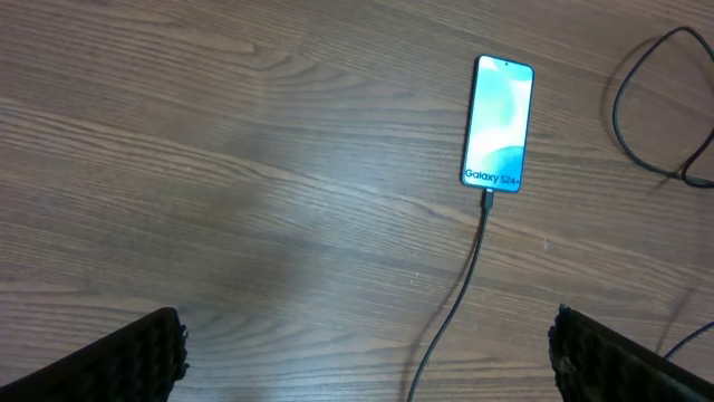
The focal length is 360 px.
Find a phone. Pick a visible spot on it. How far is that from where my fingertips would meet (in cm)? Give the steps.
Where the fingertips would meet: at (354, 330), depth ~ 9.5 cm
Phone: at (502, 93), depth ~ 43.1 cm
Forward = object depth - fingertip depth = 43.1 - 9.5 = 33.6 cm
Right of the fingertips ~ 17.4 cm
Down from the fingertips ~ -16.3 cm
Straight-line distance = sqrt(forward**2 + right**2 + down**2) = sqrt(33.6**2 + 17.4**2 + (-16.3)**2) = 41.2 cm
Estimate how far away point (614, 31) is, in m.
0.475
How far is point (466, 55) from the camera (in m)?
0.433
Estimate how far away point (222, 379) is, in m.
0.376
